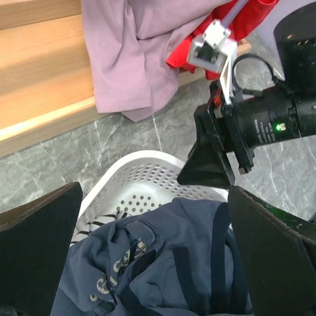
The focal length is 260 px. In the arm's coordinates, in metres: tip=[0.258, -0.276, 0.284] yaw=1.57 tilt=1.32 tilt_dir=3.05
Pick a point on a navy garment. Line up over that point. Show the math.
Navy garment: at (172, 256)
Going straight down, the gripper lands at: (113, 231)
Offset right in the picture ≈ 0.056 m
Offset up in the picture ≈ -0.028 m
Picture right, in the arm's axes = (cos(yaw), sin(yaw)) = (cos(1.57), sin(1.57)) = (0.001, 1.000)
Picture up, in the arm's axes = (-sin(yaw), cos(yaw)) = (-1.000, 0.001)
Move = offset right · picture right + offset up · picture up = 0.056 · (0.001, 1.000) + (-0.028) · (-1.000, 0.001) = (0.028, 0.056) m
New position = tip + move = (0.258, -0.276) + (0.028, 0.056) = (0.286, -0.220) m
Length of the move = √(0.028² + 0.056²) = 0.063 m
Lined up to begin with (within 0.02 m)? 0.063 ≥ 0.02, so no
